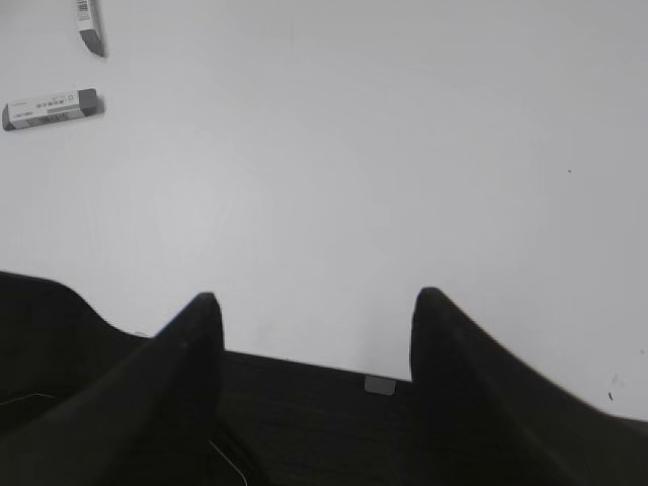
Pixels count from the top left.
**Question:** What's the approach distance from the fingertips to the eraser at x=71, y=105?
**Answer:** 24.0 centimetres.

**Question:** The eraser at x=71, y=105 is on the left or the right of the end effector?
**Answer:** Left.

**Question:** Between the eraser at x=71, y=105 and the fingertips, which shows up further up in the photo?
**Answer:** The eraser at x=71, y=105.

